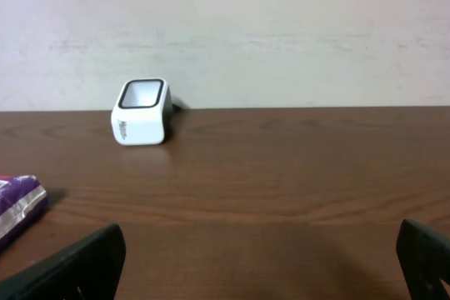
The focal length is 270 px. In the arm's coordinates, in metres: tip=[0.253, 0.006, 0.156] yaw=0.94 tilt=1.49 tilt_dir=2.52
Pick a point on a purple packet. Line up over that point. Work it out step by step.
Purple packet: at (19, 192)
Where the gripper would land: below the image
Offset right in the image ≈ -0.280 m
Offset up in the image ≈ 0.175 m
Image right, in the arm's axes = (cos(yaw), sin(yaw)) = (cos(0.94), sin(0.94)) = (0.590, 0.808)
Image up, in the arm's axes = (-sin(yaw), cos(yaw)) = (-0.808, 0.590)
Move = offset right × image right + offset up × image up = -0.280 × (0.590, 0.808) + 0.175 × (-0.808, 0.590) = (-0.307, -0.123) m
Goal = tip + move = (0.253, 0.006) + (-0.307, -0.123) = (-0.054, -0.117) m
Distance to move = √((-0.307)² + (-0.123)²) = 0.331 m
Lined up to begin with (within 0.02 m)? 0.331 ≥ 0.02, so no
